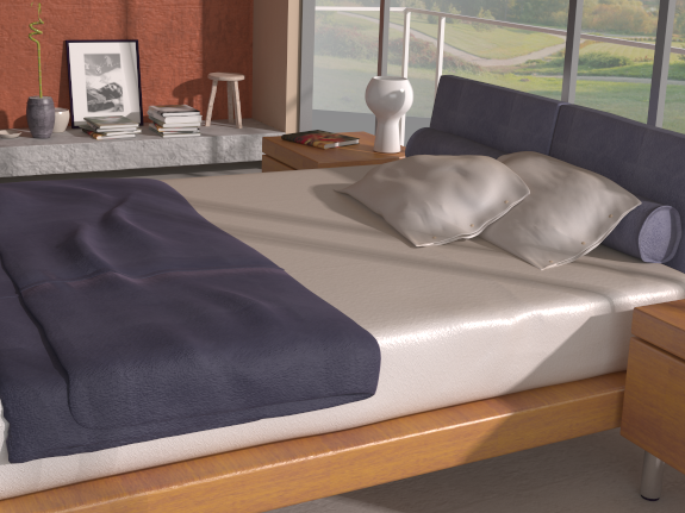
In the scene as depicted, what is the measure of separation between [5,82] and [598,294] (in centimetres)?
471

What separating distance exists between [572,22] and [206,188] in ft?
5.53

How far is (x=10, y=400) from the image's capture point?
2260mm

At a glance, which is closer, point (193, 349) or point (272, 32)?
point (193, 349)

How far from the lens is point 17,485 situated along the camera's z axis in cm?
232

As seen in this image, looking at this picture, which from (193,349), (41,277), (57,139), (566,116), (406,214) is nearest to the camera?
(193,349)

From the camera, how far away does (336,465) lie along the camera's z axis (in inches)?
103

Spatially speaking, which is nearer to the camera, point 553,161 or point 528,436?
point 528,436

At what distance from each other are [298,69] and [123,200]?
3.32m

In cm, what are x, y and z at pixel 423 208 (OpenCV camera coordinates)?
(27, -16, 352)

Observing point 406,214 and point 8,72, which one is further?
point 8,72

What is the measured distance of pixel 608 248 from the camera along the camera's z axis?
135 inches

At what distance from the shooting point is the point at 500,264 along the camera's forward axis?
3218mm

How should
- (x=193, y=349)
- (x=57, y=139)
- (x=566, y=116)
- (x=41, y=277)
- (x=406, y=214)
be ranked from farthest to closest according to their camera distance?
(x=57, y=139) > (x=566, y=116) > (x=406, y=214) > (x=41, y=277) > (x=193, y=349)

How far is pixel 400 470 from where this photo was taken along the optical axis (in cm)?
271

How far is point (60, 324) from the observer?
100 inches

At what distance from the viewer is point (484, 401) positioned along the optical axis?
289 cm

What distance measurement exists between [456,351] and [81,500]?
100 centimetres

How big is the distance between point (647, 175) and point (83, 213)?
1862 mm

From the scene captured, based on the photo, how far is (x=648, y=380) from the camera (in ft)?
9.42

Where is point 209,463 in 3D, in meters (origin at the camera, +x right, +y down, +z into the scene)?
(-0.31, 0.48, 2.52)

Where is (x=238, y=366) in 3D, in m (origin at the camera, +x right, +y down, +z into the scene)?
(-0.24, 0.25, 2.44)

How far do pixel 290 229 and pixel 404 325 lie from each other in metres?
0.92
